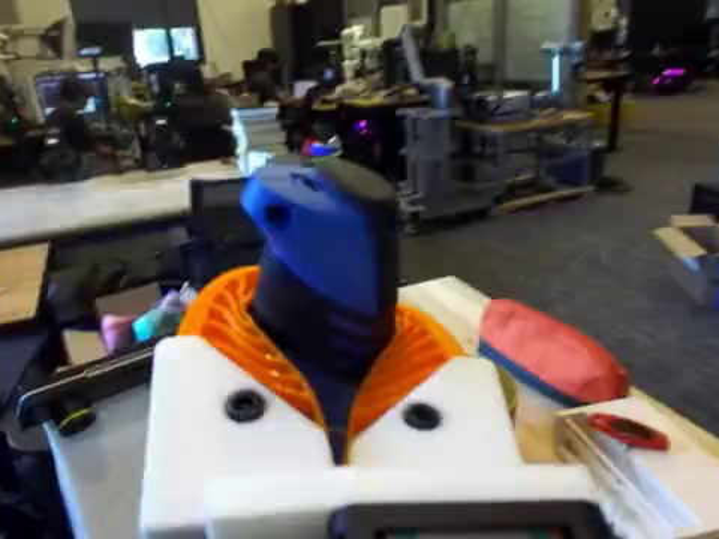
Depth-wise, of the point at column 27, row 120 and the point at column 442, row 84, the nearer is the point at column 27, row 120.
Of the point at column 569, row 107 and the point at column 237, row 237, the one in front from the camera's view is the point at column 237, row 237.
In terms of distance to the camera, between the point at column 128, row 512 and the point at column 340, row 96 the larger belongs to the point at column 340, row 96.
The point at column 477, row 238 sits 14 feet from the camera.
